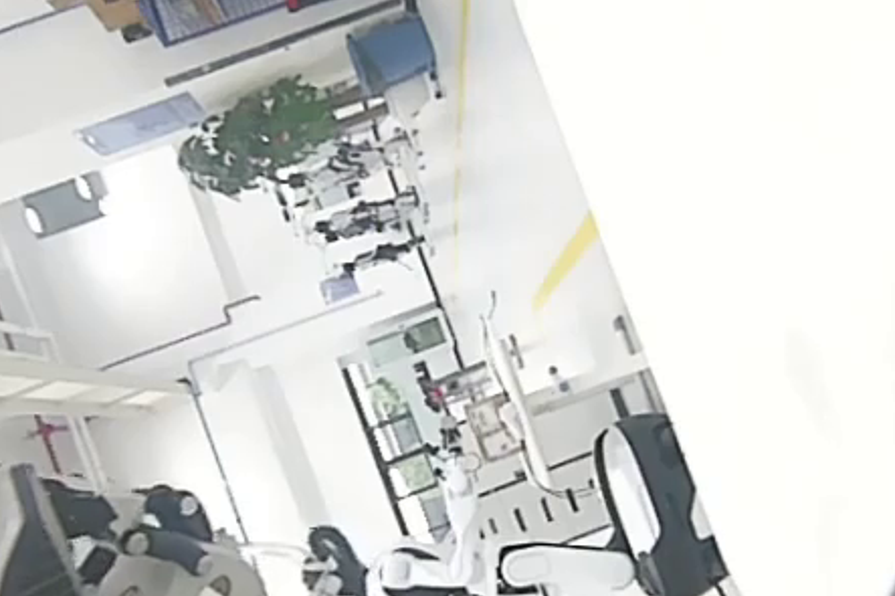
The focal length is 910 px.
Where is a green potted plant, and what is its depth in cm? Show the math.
Pixel: (277, 124)
Edge pixels: (192, 182), (325, 93)
Span in the image = √((325 − 192)² + (182 − 93)²) = 160 px
Physical span ≈ 112.4 cm
Distance from the camera = focal length × physical span / span in the image = 910 × 112.4 / 160 = 639.3 cm
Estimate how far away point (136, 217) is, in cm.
739.3
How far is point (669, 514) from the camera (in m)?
3.04
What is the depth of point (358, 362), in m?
7.19
